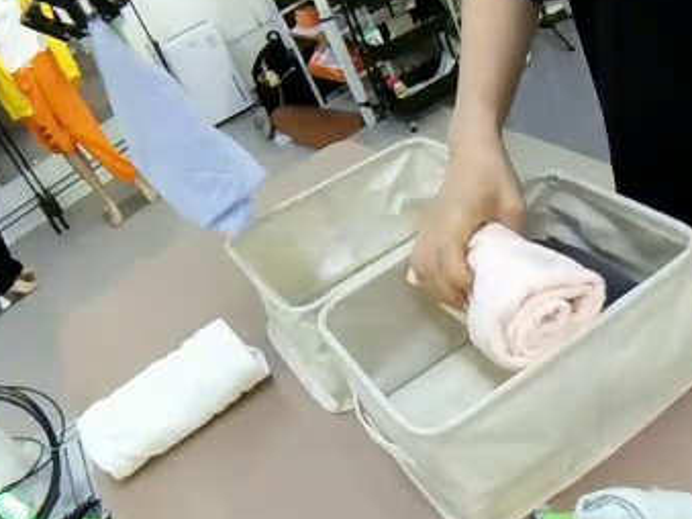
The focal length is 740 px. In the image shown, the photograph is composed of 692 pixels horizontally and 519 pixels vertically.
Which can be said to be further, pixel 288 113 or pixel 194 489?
pixel 288 113

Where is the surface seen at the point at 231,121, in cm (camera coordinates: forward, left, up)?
(449.7, 70.1, 85.5)

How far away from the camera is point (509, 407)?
500 millimetres

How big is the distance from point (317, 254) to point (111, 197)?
3558 mm

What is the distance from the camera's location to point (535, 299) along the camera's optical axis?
0.532 m

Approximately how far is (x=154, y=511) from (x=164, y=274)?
0.488 meters

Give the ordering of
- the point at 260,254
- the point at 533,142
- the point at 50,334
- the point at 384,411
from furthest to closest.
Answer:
the point at 50,334
the point at 533,142
the point at 260,254
the point at 384,411

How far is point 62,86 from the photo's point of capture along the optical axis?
3777 millimetres

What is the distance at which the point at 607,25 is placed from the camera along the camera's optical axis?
0.606 meters

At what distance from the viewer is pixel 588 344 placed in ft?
1.674

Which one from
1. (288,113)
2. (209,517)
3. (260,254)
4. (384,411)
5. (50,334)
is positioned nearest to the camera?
(384,411)

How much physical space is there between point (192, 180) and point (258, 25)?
4.298 m

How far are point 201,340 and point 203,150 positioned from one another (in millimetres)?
216

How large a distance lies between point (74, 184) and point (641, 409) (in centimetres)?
433.9

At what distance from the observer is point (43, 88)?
12.256 ft

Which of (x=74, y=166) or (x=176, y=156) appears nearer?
(x=176, y=156)

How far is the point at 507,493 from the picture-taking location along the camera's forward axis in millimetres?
537

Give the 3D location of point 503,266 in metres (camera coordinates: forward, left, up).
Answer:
(0.557, -0.120, -0.005)

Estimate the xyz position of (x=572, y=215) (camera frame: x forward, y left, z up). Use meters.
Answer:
(0.704, -0.221, 0.045)

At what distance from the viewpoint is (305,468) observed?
0.701 m

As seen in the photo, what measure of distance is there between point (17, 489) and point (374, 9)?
3.152m

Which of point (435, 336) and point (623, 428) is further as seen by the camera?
point (435, 336)

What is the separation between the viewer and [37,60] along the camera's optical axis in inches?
145.23
